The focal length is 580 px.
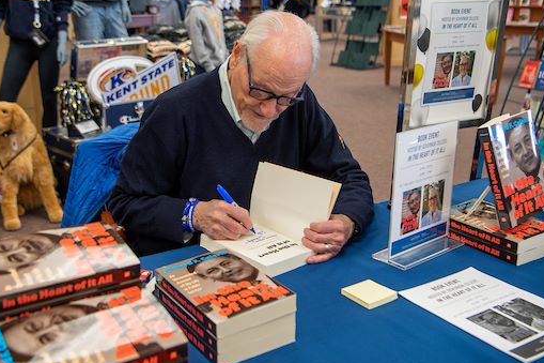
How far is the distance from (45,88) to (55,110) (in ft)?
0.58

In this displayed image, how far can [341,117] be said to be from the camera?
624 cm

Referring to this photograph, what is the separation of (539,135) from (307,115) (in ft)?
4.76

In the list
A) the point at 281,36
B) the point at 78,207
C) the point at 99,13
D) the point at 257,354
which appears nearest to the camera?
the point at 257,354

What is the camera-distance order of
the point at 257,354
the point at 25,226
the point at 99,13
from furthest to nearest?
the point at 99,13 → the point at 25,226 → the point at 257,354

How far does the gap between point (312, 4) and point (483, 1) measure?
13.6 metres

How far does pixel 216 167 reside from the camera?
1.66m

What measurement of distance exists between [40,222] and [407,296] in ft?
9.63

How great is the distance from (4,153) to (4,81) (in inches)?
31.5

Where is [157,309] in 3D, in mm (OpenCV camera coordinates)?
(-169, 189, 855)

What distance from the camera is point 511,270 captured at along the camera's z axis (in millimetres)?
1372

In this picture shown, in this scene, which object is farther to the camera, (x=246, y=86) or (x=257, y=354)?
(x=246, y=86)

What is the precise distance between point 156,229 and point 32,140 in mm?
2325

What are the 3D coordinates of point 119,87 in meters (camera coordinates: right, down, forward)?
(-0.86, -0.53, 3.25)

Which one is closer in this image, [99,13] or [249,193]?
[249,193]

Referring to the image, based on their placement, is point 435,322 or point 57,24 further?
point 57,24

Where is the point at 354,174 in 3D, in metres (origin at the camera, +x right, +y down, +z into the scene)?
(0.25, -0.02, 1.81)

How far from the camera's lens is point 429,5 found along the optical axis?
1692 mm

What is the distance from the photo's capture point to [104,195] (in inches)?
88.7

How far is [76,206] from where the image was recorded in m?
2.29

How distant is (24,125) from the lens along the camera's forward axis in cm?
347

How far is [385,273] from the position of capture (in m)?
1.34

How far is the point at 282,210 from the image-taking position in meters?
1.45
